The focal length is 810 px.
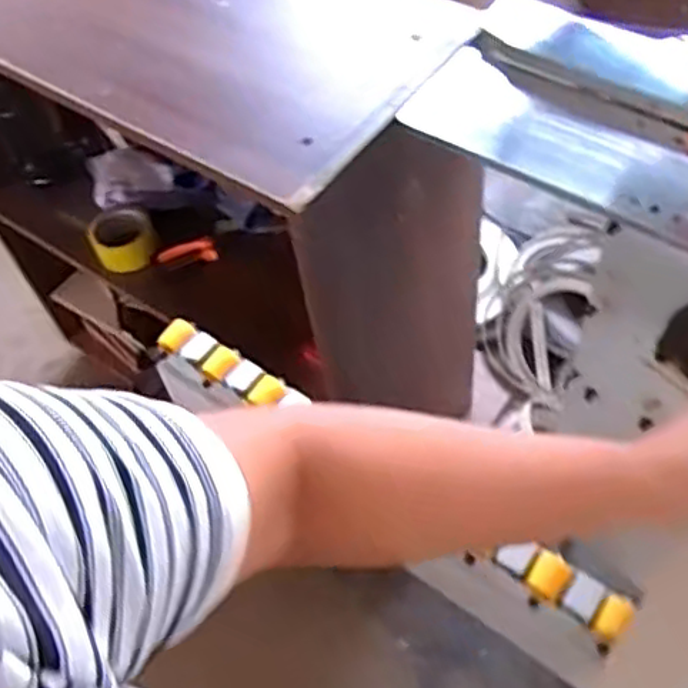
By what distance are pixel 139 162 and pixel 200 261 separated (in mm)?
211

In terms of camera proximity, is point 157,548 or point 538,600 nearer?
point 157,548

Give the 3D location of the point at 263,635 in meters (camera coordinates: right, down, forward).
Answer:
(-0.134, 0.484, 1.371)

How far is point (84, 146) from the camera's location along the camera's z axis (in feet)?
4.337

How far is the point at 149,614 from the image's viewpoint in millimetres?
282

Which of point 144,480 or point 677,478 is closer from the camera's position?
point 144,480

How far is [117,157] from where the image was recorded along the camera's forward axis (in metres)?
1.263

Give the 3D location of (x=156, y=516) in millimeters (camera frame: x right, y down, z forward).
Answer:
(-65, 59, 284)

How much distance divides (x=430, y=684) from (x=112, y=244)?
847 mm

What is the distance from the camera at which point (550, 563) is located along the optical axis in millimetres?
541

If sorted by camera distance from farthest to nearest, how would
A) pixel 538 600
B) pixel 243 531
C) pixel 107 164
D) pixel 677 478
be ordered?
pixel 107 164
pixel 538 600
pixel 677 478
pixel 243 531

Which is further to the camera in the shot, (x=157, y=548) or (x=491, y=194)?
(x=491, y=194)

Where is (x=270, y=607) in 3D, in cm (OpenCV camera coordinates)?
(-12.3, 44.0, 137.8)

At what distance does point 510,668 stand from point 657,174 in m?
0.861

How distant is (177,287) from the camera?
3.969 ft

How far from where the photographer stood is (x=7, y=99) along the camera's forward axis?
46.94 inches

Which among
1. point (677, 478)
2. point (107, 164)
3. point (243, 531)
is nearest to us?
point (243, 531)

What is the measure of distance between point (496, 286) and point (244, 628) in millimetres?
792

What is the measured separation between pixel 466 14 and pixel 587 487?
0.600m

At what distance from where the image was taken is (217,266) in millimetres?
1200

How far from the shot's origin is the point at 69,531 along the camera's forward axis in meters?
0.242

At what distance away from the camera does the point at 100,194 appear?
4.124ft

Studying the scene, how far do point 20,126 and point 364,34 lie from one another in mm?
636
